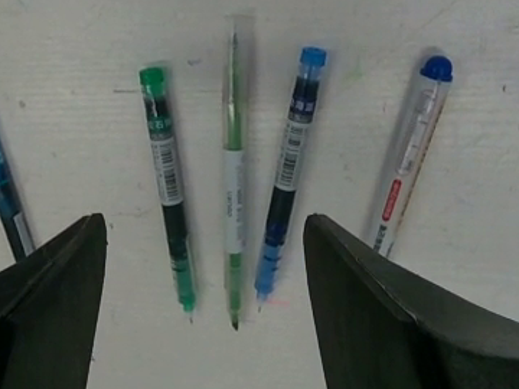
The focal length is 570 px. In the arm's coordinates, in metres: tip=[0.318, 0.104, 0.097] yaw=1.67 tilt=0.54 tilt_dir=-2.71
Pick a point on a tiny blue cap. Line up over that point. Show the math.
Tiny blue cap: at (436, 68)
Where the gripper would land: (246, 101)
Offset right in the picture ≈ 0.069 m
Offset up in the picture ≈ 0.018 m
Picture right, in the arm's axes = (cos(yaw), sin(yaw)) = (cos(1.67), sin(1.67)) = (-0.099, 0.995)
Picture up, in the arm's axes = (-sin(yaw), cos(yaw)) = (-0.995, -0.099)
Move = offset right × picture right + offset up × picture up = 0.069 × (-0.099, 0.995) + 0.018 × (-0.995, -0.099) = (-0.025, 0.067) m
New position = tip + move = (0.318, 0.104) + (-0.025, 0.067) = (0.293, 0.171) m
Length of the move = √((-0.025)² + 0.067²) = 0.072 m
Lined up before the move (within 0.02 m)? 0.072 ≥ 0.02, so no
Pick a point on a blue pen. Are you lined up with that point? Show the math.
Blue pen: at (302, 111)
Where the gripper would land: (246, 101)
Offset right in the picture ≈ 0.022 m
Offset up in the picture ≈ 0.000 m
Picture right, in the arm's axes = (cos(yaw), sin(yaw)) = (cos(1.67), sin(1.67)) = (-0.099, 0.995)
Picture up, in the arm's axes = (-sin(yaw), cos(yaw)) = (-0.995, -0.099)
Move = offset right × picture right + offset up × picture up = 0.022 × (-0.099, 0.995) + 0.000 × (-0.995, -0.099) = (-0.002, 0.022) m
New position = tip + move = (0.318, 0.104) + (-0.002, 0.022) = (0.316, 0.126) m
Length of the move = √((-0.002)² + 0.022²) = 0.022 m
Lined up (within 0.02 m)? 0.022 ≥ 0.02, so no
